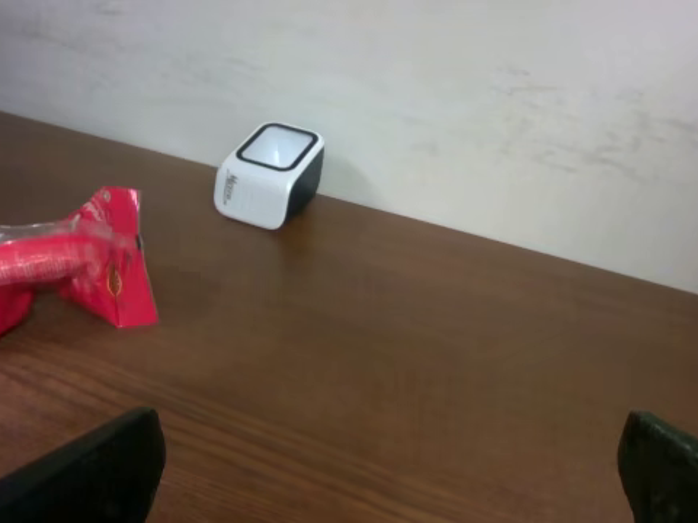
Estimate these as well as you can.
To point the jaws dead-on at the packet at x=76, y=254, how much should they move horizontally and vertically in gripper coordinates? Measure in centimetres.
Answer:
The alignment correction needed for the packet at x=76, y=254 in gripper coordinates is 21.1 cm to the left and 5.6 cm down.
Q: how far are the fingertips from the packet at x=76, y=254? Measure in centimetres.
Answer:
Right now, the packet at x=76, y=254 is 30.5 cm from the gripper tips.
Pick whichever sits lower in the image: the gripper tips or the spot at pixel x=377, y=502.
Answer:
The spot at pixel x=377, y=502 is lower in the image.
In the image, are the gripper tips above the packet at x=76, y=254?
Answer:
No.
